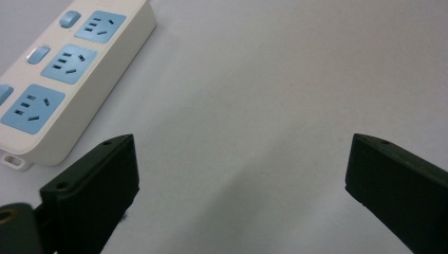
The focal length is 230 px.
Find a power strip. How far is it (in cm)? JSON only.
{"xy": [63, 74], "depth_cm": 17.2}
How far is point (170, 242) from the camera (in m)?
0.142
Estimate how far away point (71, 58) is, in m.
0.179
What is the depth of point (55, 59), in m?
0.179
